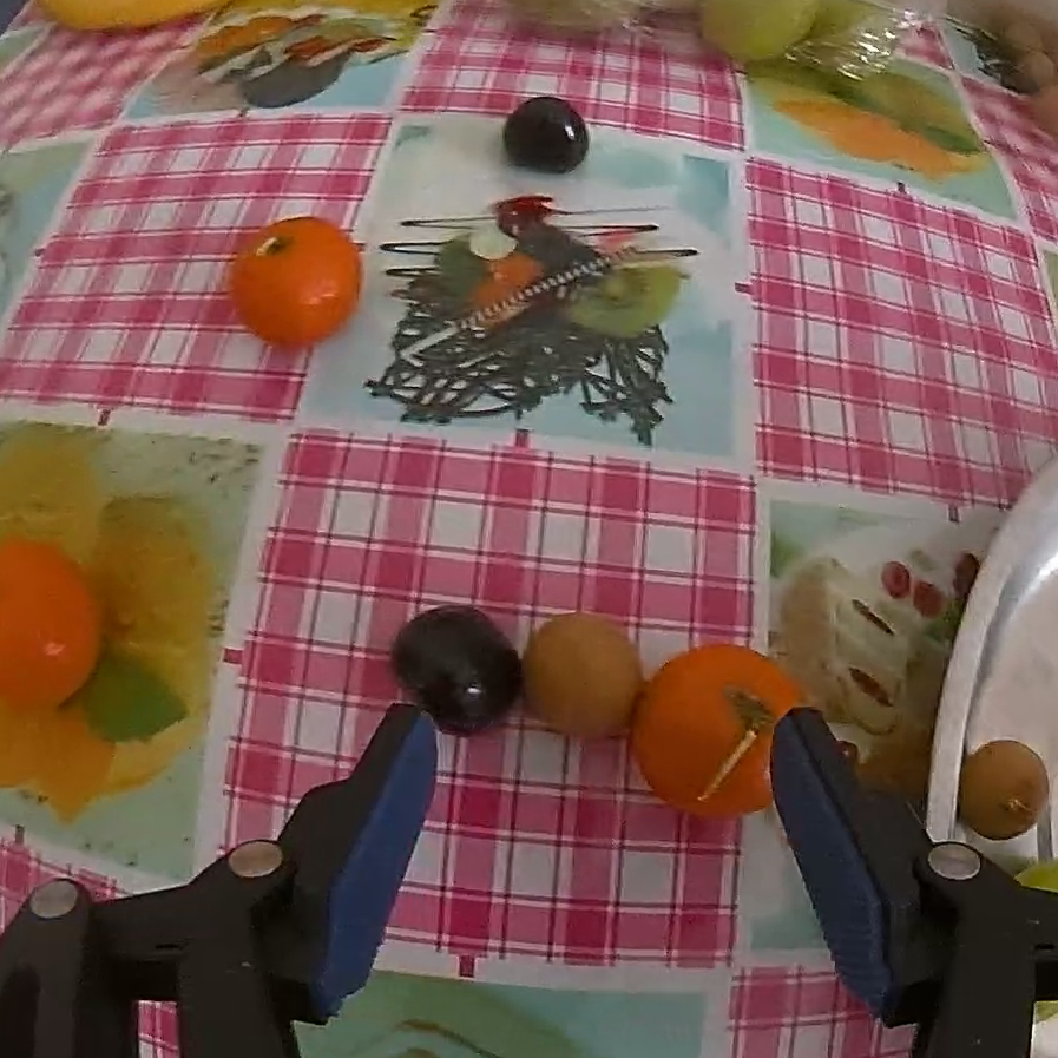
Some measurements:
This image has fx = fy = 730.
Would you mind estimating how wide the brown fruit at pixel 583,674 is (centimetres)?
Best guess: 2.5 centimetres.

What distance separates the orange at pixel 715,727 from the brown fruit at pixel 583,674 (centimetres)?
The distance is about 2.9 centimetres.

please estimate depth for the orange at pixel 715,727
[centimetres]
Maybe 13.6 centimetres.

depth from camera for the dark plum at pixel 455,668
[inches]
Its depth is about 5.6 inches.

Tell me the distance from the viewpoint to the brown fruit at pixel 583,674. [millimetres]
Estimated at 146 millimetres.

